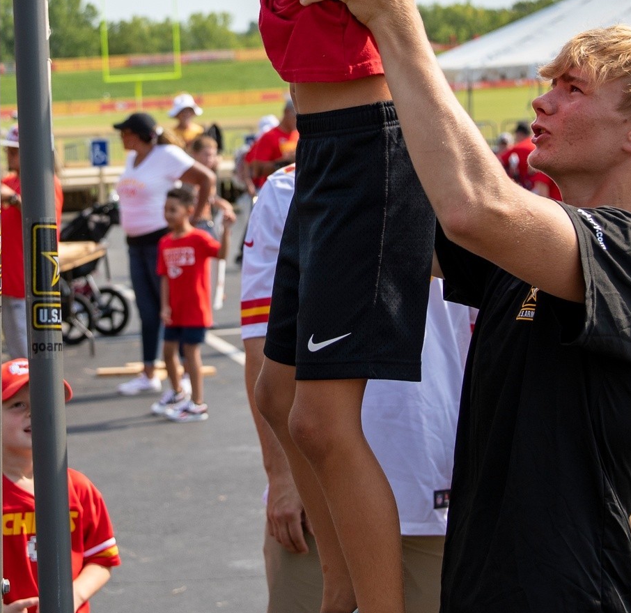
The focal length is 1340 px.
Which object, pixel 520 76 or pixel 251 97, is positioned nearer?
pixel 520 76

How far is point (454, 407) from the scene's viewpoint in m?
3.36

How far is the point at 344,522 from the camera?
2.16 meters

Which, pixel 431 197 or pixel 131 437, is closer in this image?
pixel 431 197

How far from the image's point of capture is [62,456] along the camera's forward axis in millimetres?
1917

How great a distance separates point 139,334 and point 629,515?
38.6 ft

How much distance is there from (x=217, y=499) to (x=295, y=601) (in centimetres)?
418

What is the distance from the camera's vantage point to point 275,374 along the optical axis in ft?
7.74

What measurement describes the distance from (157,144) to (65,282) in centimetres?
192

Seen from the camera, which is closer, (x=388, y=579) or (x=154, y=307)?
(x=388, y=579)

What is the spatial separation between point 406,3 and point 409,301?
0.47 metres

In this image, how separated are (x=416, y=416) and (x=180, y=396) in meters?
6.79

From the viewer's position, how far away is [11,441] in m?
3.70

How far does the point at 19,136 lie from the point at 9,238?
22.3 feet

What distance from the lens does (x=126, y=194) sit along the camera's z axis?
10.5 m

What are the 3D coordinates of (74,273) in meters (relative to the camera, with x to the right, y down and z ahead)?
(-2.25, -0.31, 12.57)

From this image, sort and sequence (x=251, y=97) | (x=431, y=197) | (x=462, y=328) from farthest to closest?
(x=251, y=97) → (x=462, y=328) → (x=431, y=197)

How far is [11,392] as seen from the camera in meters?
3.68

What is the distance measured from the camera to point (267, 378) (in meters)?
2.37

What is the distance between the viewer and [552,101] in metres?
2.21

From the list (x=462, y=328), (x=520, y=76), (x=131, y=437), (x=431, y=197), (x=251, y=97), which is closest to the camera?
(x=431, y=197)

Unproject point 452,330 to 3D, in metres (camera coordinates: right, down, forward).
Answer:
(0.35, 0.06, 3.42)

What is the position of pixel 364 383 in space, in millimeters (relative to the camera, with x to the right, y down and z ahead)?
(77, 119, 2094)
